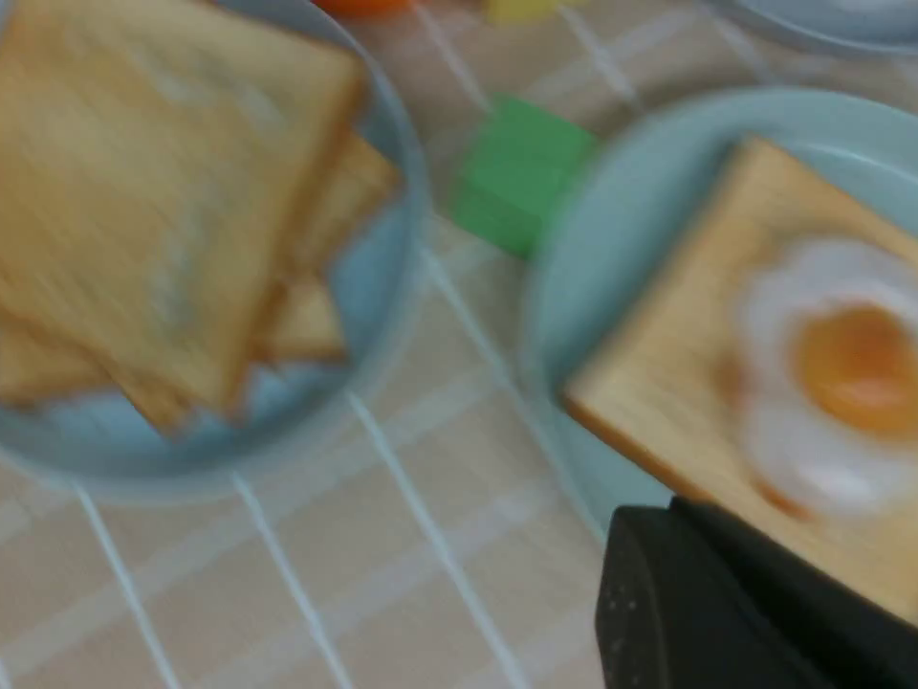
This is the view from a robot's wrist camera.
The side of the image the green block @ (522, 168) must move toward to reach the grey-blue plate @ (84, 443) is the left.
In this shot, the vertical image direction of the grey-blue plate @ (84, 443) with respect to the green block @ (522, 168) is down.
